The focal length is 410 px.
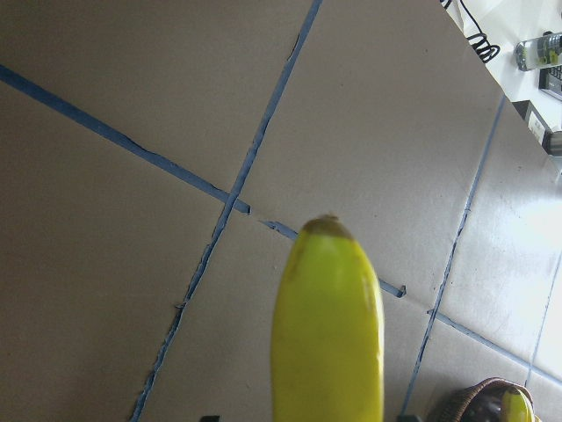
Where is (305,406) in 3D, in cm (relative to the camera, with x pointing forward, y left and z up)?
(16.9, -1.0, -8.0)

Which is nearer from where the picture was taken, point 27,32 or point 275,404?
point 275,404

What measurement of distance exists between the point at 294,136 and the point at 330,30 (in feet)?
0.432

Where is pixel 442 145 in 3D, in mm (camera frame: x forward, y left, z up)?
(602, -237, 100)

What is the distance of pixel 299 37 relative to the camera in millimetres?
436

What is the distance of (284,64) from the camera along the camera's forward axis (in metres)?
0.428

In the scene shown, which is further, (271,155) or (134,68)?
(271,155)

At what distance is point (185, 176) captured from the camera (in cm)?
37.2

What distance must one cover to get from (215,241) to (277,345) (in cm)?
22.5

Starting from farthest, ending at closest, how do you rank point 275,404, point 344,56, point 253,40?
point 344,56 → point 253,40 → point 275,404

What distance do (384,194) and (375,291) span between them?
0.348 m

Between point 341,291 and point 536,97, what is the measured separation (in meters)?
1.046

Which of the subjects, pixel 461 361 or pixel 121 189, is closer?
pixel 121 189

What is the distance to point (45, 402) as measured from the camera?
316 mm

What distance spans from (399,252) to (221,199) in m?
0.284

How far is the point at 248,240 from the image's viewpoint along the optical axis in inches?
16.39

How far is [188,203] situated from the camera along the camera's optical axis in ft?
1.230

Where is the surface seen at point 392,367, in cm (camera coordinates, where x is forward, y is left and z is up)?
(56.8, -15.4, -21.4)

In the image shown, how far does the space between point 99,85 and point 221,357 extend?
272mm

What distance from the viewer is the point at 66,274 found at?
0.320 m

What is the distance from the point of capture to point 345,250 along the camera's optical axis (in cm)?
20.3

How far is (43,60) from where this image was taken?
0.301 meters

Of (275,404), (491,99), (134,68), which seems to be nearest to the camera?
(275,404)
